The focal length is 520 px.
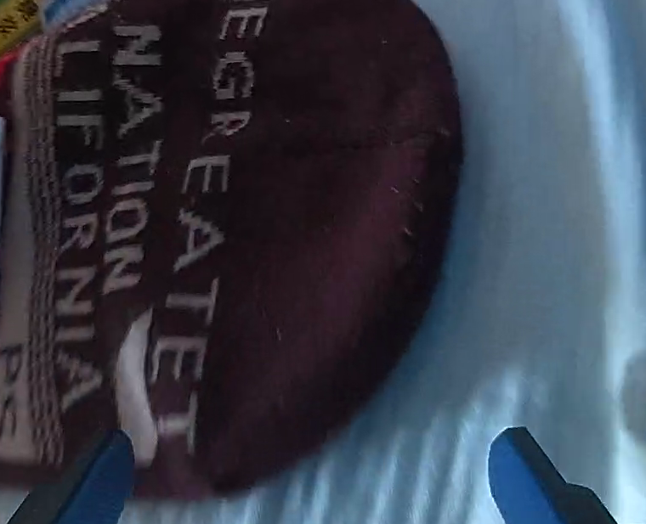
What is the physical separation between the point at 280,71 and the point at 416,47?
0.042 meters

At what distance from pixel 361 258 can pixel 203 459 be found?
0.066 meters

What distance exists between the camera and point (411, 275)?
13.3 cm

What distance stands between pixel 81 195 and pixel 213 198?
0.054 meters

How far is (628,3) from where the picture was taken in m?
0.153

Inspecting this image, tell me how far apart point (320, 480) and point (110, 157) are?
0.411ft

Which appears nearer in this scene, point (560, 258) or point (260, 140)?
point (560, 258)

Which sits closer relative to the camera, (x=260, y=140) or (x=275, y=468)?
(x=275, y=468)

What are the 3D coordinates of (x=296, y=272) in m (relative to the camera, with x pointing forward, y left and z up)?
(0.138, 0.007, -0.003)

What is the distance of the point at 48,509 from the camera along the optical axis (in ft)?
0.241

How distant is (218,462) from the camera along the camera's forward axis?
0.125 m

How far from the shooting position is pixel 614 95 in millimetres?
143

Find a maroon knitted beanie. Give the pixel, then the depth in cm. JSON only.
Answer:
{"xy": [306, 218], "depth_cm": 14.3}

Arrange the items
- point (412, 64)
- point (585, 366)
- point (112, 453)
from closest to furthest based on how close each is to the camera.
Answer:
1. point (112, 453)
2. point (585, 366)
3. point (412, 64)

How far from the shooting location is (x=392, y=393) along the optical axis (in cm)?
13.5

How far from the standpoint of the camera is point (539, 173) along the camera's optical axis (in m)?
0.143

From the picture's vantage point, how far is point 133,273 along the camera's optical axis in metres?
0.149

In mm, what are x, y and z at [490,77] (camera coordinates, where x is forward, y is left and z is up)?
(158, -55, 60)
